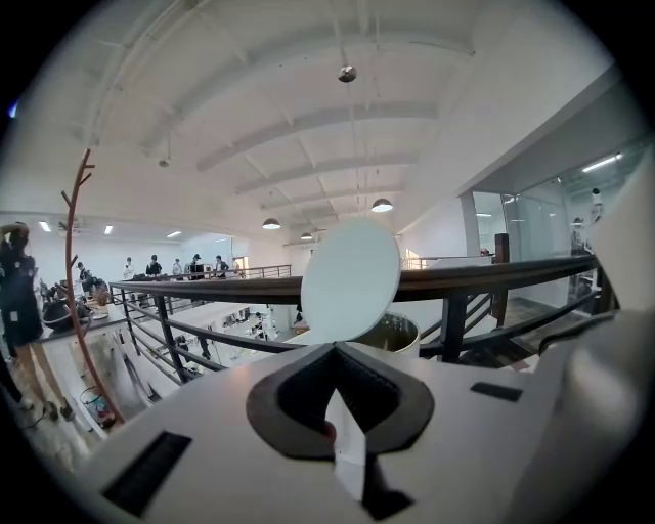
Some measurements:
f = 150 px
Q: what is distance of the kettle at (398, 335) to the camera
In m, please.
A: 0.22m
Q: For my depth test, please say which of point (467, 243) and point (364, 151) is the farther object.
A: point (364, 151)
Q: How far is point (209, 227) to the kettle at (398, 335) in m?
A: 4.88m
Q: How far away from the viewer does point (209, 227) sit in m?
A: 3.53m
